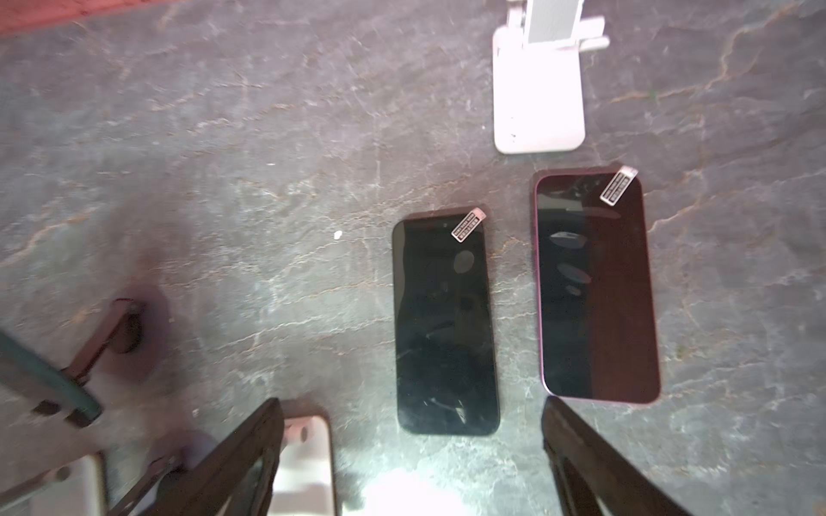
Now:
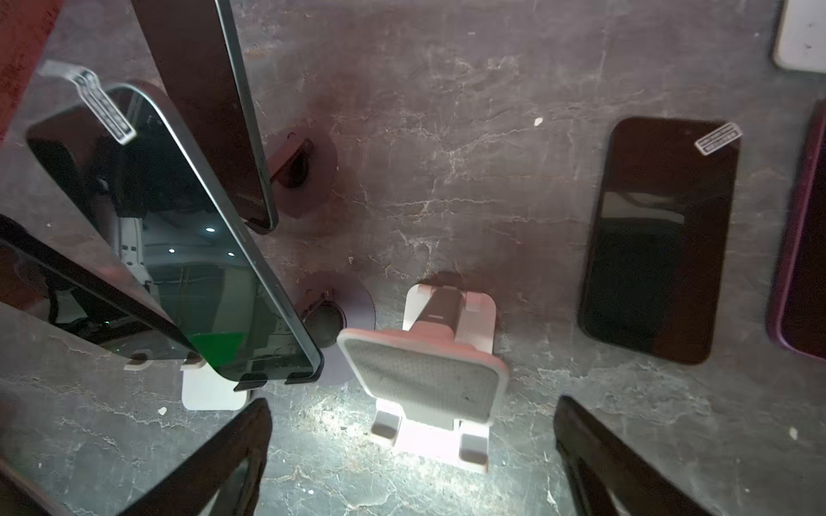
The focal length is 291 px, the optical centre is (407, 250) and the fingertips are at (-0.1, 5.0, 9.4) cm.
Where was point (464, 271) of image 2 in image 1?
[299, 395]
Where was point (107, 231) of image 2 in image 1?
out of view
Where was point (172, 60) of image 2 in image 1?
out of view
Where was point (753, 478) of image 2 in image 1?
out of view
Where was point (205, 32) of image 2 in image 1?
out of view
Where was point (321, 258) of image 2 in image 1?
[167, 418]
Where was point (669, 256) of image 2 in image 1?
[455, 337]
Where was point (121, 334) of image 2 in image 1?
out of view
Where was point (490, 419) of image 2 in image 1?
out of view
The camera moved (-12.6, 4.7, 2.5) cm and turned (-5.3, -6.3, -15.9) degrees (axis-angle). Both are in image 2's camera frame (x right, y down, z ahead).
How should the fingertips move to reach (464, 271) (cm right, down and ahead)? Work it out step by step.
In image 1: (299, 395)
Lens distortion: small
Without the rotation = (299, 395) rotated by (5.3, 6.3, 15.9) degrees = (308, 330)
Parallax in x = 308 − 464 = -156 px
Pixels from centre = 308 − 407 = -99 px
Depth = (focal length × move right − pixels from centre × move ahead) ÷ parallax = (291 × (-12.6) − (-99) × 2.5) ÷ (-156) = (-3666.6 − (-247.5)) ÷ (-156) = -3419.1 ÷ (-156) = 21.9 cm
Right of the camera = (x − centre x) × depth ÷ focal length = (464 − 407) × 21.9 ÷ 291 = 4.3 cm
Down from the camera = (y − centre y) × depth ÷ focal length = (271 − 250) × 21.9 ÷ 291 = 1.6 cm
Offset = (right, down, depth) − fingertips = (4.3, 1.6, 21.9) − (-0.1, 5.0, 9.4) = (4.4, -3.4, 12.5) cm
If I closed now, would that point be between the fingertips? no
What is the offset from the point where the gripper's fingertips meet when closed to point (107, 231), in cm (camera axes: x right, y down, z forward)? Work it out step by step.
In image 1: out of view, so can't triangulate
Estimated depth ≈ 13.3 cm
Right of the camera = (x − centre x) × depth ÷ focal length = (107 − 407) × 13.3 ÷ 291 = -13.7 cm
Down from the camera = (y − centre y) × depth ÷ focal length = (231 − 250) × 13.3 ÷ 291 = -0.9 cm
Offset = (right, down, depth) − fingertips = (-13.7, -0.9, 13.3) − (-0.1, 5.0, 9.4) = (-13.6, -5.9, 3.9) cm
If I closed now, would that point be between the fingertips? no
